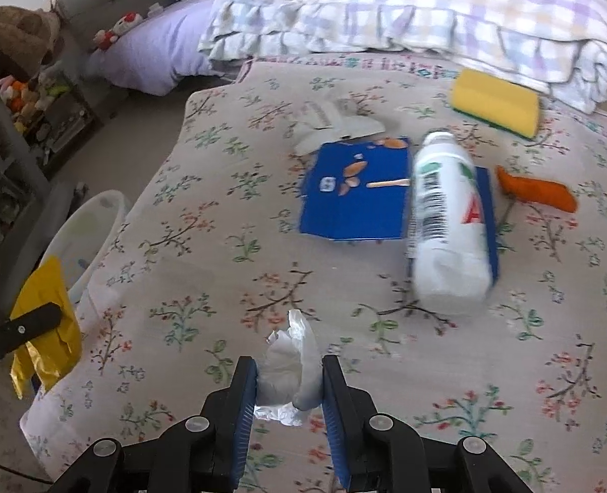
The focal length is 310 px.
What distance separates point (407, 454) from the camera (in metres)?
0.057

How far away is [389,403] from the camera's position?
0.150 m

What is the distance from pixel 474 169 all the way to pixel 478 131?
0.406 feet

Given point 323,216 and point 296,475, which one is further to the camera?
point 323,216

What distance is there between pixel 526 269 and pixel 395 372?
4.49 inches

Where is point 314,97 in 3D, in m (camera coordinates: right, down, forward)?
(0.013, -0.170, 0.325)

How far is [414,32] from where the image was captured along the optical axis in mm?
264

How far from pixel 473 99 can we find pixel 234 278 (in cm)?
26.5

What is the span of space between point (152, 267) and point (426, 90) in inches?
12.84

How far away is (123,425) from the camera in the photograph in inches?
6.71

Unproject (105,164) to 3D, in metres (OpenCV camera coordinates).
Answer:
(-0.815, -0.374, 1.084)

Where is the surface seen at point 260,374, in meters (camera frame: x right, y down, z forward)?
(-0.015, 0.044, 0.100)

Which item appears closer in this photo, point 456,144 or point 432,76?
point 456,144

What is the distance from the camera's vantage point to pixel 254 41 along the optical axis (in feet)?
1.411

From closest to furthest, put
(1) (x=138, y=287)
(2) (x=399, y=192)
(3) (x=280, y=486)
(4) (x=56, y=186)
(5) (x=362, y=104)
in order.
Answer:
(3) (x=280, y=486) < (2) (x=399, y=192) < (1) (x=138, y=287) < (5) (x=362, y=104) < (4) (x=56, y=186)

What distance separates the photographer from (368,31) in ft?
1.002

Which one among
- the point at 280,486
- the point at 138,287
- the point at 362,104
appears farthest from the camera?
the point at 362,104

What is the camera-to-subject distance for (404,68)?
31.9 centimetres

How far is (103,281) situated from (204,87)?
1169mm

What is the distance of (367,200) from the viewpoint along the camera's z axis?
0.660 ft

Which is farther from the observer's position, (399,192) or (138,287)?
(138,287)

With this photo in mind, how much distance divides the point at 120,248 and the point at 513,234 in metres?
0.336

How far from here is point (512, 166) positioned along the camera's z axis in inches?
8.56
